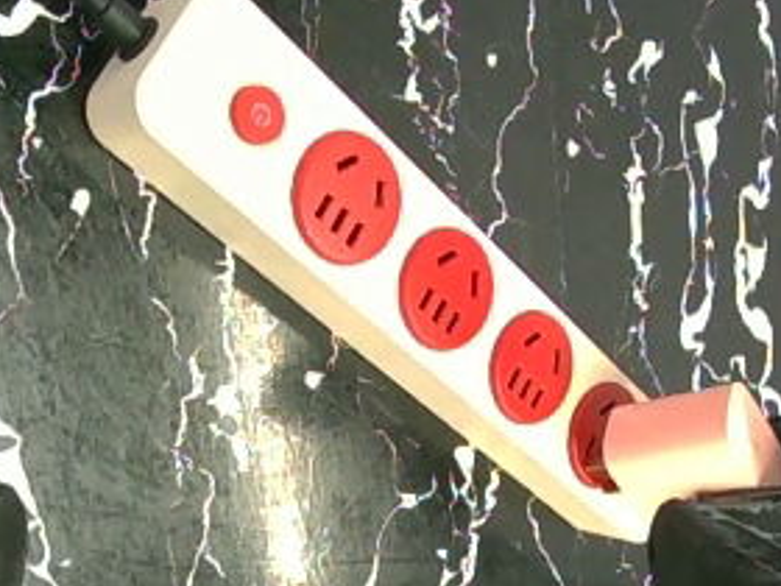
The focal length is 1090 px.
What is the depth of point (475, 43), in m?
0.361
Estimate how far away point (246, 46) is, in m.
0.277
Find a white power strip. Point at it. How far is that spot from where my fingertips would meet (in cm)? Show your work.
Where the fingertips would meet: pixel (338, 522), depth ≈ 14.9 cm
White power strip: pixel (227, 118), depth ≈ 27.6 cm
Ahead = object depth - fingertip depth = 27.6 - 14.9 = 12.7 cm
Right of the fingertips ≈ -3.0 cm
Down from the fingertips ≈ -8.6 cm
Straight-line distance = sqrt(ahead^2 + right^2 + down^2) = sqrt(12.7^2 + (-3.0)^2 + (-8.6)^2) = 15.6 cm
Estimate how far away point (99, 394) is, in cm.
29.4
